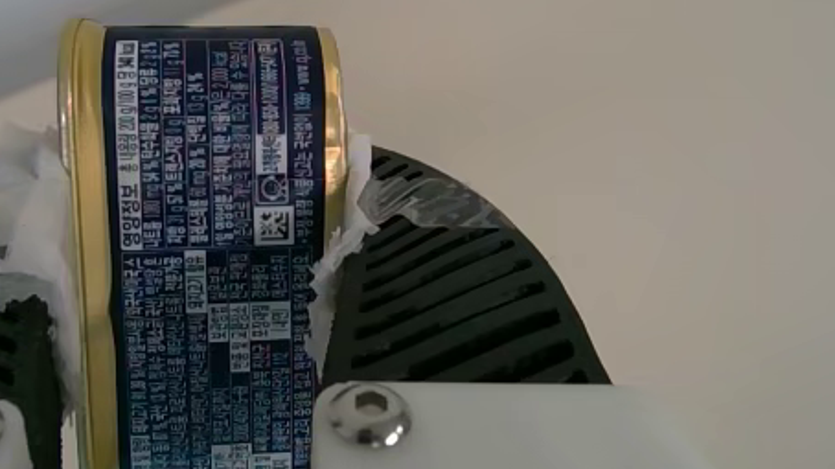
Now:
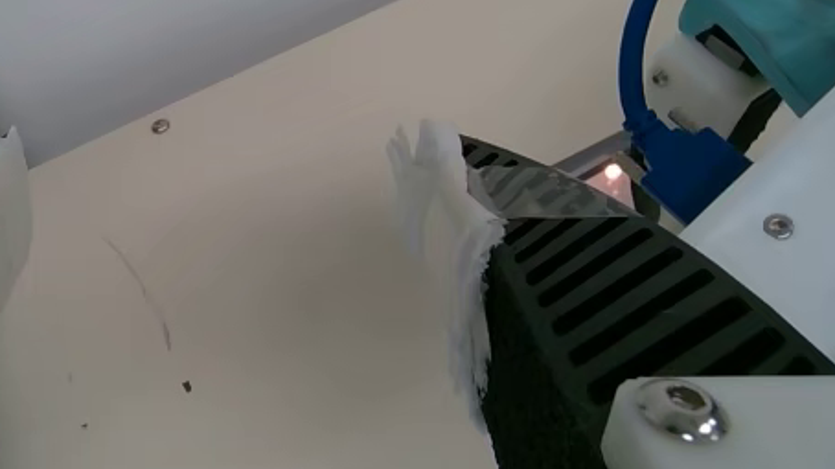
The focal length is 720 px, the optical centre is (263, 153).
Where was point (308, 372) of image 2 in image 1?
out of view
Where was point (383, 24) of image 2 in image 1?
hidden
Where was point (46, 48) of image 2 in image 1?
out of view
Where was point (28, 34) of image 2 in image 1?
out of view
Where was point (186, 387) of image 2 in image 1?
out of view
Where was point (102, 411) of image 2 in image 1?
out of view
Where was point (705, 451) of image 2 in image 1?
on the gripper
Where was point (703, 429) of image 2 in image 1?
on the gripper
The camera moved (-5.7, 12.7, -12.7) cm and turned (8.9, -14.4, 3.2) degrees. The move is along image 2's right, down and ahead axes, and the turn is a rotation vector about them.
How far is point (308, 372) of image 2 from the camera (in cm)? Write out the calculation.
Same point in image 1: out of view, so can't triangulate
Estimated depth: about 37.4 cm
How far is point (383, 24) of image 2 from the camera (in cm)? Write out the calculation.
Same point in image 1: hidden, so can't triangulate
Estimated depth: about 54.8 cm
